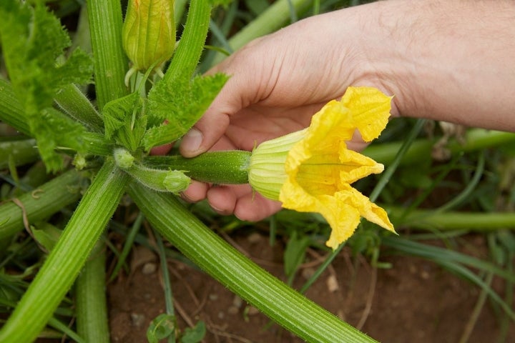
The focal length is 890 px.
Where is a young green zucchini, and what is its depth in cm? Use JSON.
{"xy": [207, 166], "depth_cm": 70.0}
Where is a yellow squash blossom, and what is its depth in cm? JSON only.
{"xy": [326, 163], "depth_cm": 64.4}
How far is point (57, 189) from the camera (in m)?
0.779
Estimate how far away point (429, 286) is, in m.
1.014
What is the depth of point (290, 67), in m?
0.762
